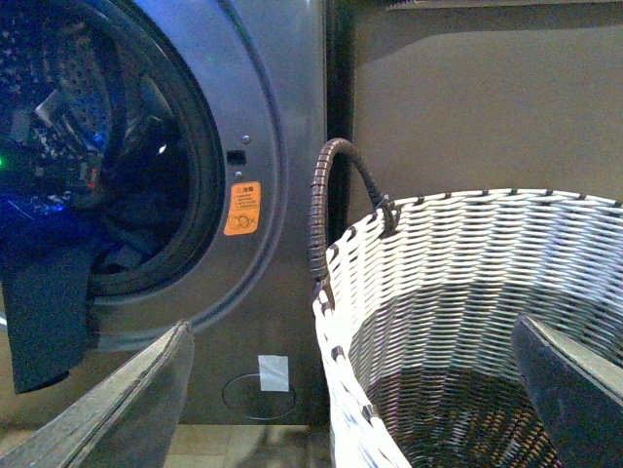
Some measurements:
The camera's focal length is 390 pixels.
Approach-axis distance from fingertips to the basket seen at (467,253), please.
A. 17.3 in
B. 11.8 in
B.
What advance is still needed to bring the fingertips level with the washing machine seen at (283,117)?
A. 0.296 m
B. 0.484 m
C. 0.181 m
A.
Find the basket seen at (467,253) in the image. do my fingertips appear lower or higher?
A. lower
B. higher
A.
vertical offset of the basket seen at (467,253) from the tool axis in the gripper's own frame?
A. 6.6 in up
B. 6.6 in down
B.
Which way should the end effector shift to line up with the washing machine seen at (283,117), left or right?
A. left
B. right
A.
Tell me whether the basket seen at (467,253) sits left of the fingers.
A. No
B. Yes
A.
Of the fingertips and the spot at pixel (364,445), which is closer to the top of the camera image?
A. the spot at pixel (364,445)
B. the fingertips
B.
